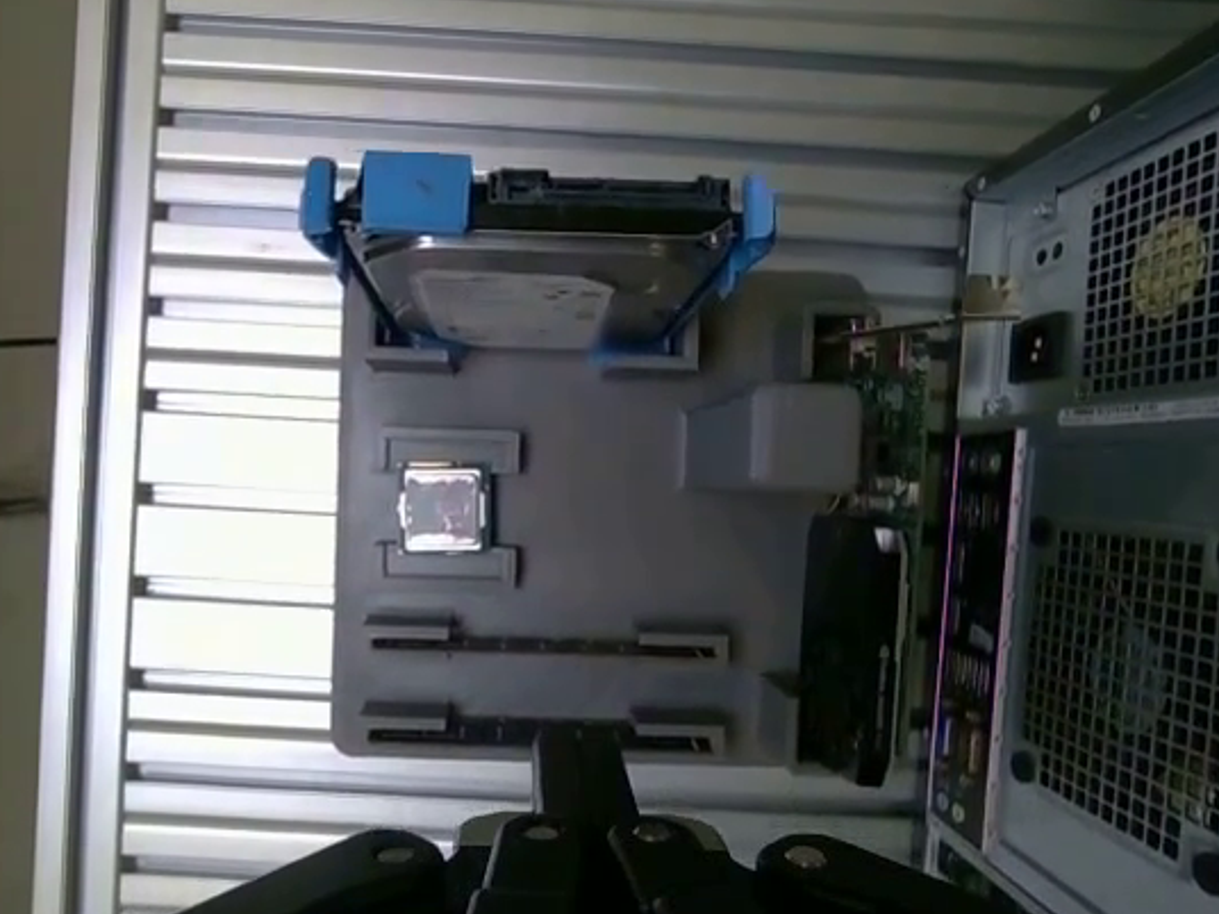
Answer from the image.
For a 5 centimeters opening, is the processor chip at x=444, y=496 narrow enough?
yes
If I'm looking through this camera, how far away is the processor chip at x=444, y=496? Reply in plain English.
About 36 centimeters.
